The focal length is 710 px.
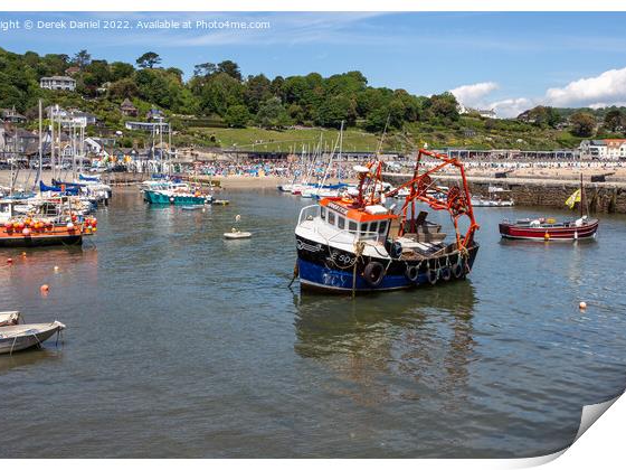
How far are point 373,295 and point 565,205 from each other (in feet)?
174

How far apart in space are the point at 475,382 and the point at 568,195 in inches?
2438

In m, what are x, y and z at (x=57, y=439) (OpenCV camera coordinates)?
(-5.09, 4.06, 14.03)

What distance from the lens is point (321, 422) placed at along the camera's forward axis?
15.2 metres

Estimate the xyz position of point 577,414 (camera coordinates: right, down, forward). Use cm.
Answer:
(602, 408, 1625)

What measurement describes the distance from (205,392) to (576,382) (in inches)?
371

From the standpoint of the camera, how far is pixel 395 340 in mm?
21719

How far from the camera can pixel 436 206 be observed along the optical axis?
30.7 metres

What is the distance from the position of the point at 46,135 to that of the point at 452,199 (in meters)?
53.4

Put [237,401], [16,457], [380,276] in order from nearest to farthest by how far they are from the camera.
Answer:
[16,457]
[237,401]
[380,276]

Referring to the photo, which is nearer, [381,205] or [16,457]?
[16,457]

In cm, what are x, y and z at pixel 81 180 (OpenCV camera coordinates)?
(-2245, -525, 6825)

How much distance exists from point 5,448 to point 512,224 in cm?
3843

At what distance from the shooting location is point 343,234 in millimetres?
26680

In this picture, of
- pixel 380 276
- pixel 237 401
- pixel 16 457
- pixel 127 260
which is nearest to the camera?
pixel 16 457

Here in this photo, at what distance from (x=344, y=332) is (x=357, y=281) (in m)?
4.29

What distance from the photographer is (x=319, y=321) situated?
2369 cm

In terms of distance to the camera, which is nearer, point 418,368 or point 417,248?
point 418,368

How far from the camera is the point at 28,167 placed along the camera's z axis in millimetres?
72067

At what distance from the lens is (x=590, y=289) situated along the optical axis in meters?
30.2

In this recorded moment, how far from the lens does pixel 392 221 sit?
30.1m

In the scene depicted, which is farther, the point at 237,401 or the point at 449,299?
the point at 449,299

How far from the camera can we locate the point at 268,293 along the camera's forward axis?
2761 cm
